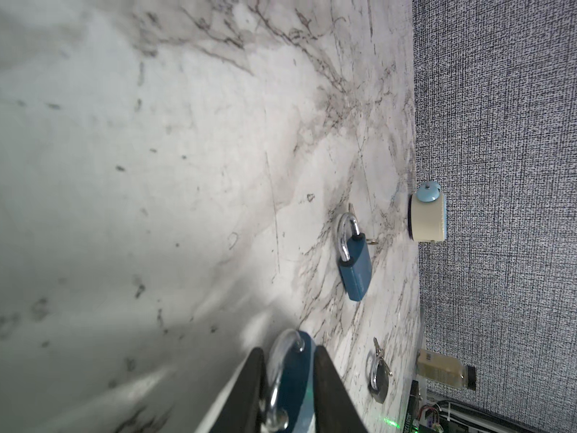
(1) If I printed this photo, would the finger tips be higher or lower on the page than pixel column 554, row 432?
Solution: higher
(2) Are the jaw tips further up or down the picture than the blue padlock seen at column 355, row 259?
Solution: down
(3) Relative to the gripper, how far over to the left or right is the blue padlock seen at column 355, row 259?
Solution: right by 51 mm
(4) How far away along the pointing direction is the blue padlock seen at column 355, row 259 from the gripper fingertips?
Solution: roughly 83 mm
